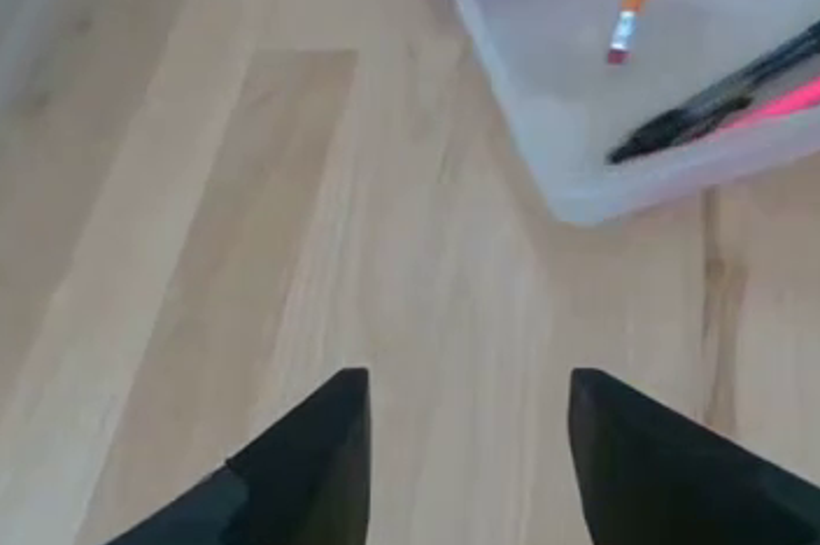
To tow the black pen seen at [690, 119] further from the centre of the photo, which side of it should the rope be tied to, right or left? Right
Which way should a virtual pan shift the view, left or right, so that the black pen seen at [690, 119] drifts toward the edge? Left
